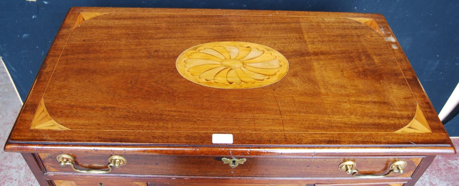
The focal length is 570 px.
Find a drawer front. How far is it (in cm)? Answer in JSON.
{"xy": [226, 170], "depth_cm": 102.4}
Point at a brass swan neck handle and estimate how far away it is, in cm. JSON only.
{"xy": [111, 164], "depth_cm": 98.8}
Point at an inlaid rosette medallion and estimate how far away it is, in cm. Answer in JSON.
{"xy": [232, 65], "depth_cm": 111.6}
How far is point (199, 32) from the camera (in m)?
1.201
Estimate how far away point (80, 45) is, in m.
1.139
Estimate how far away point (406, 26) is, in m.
1.396
